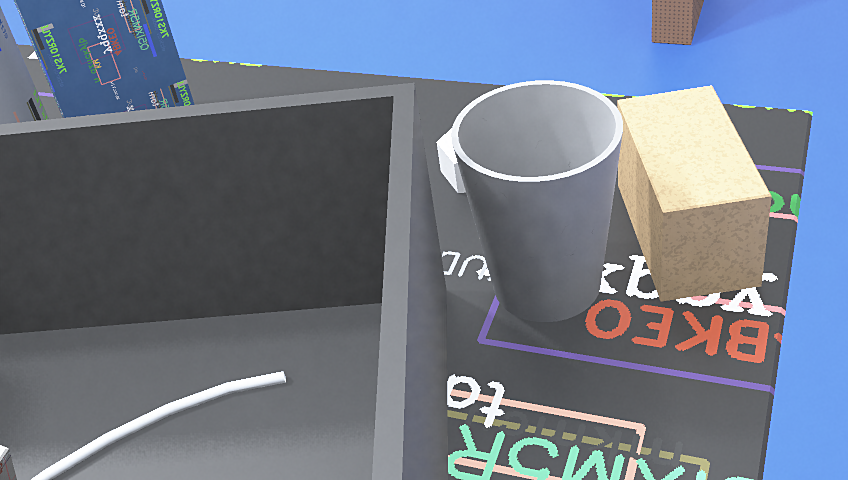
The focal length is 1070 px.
Which is further off, the spot at column 345, row 33 or the cup at pixel column 543, row 214?
spot at column 345, row 33
Which is further off, the spot at column 726, row 142 or the spot at column 25, row 38?
spot at column 25, row 38
distance from the box at pixel column 692, row 194 to the cup at pixel column 543, row 214? Give it in millimeters. Just the number.
72
Depth reading at the box at pixel column 692, row 194? Give it in millimeters. Just the number.
468
Find the depth of the spot at column 506, row 234. Give it in millimeters. Just the number.
459
distance from camera to the spot at column 329, row 307? Give it in millimeters. Just the number.
519
